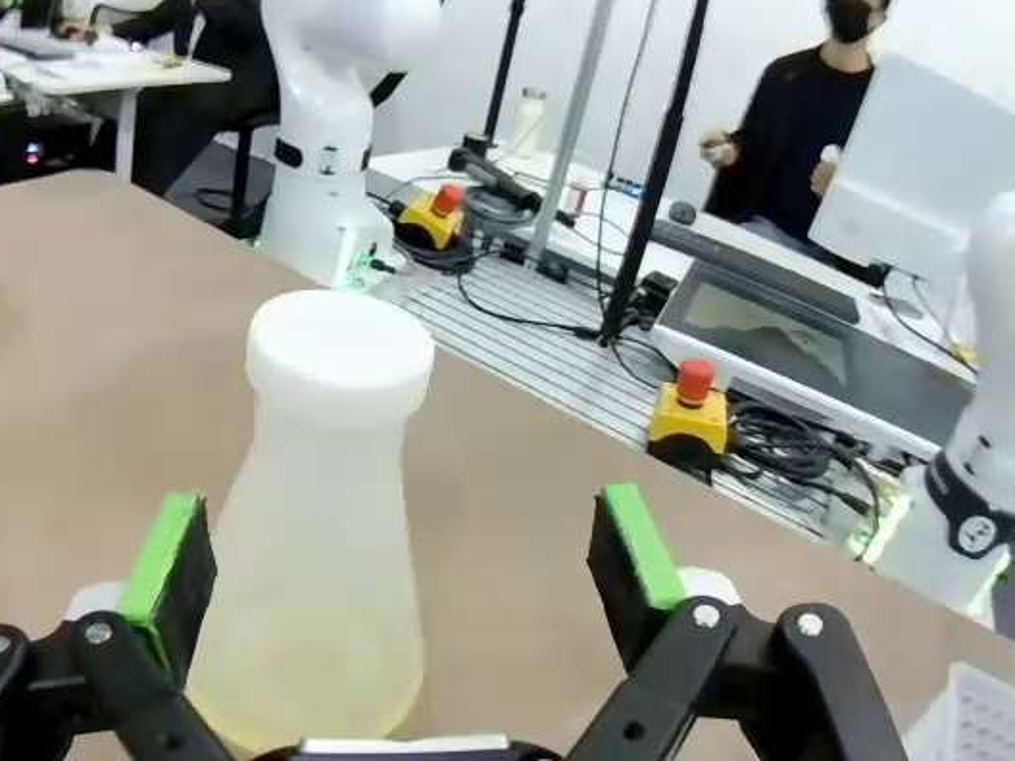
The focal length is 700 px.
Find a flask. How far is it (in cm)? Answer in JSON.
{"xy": [312, 646], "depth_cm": 19.9}
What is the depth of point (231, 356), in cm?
47.6
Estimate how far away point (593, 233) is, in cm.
114.2
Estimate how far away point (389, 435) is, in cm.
18.4
